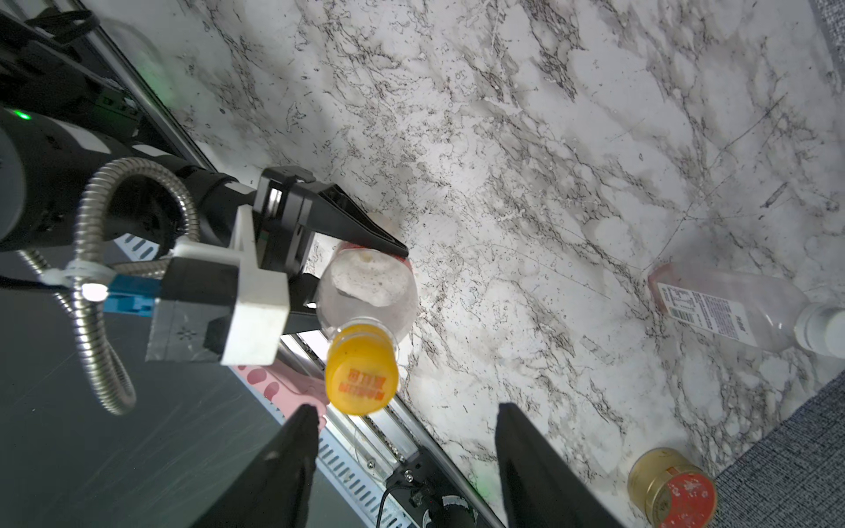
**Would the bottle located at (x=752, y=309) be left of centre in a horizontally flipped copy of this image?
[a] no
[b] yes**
b

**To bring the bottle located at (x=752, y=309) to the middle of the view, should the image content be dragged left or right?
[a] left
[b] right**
a

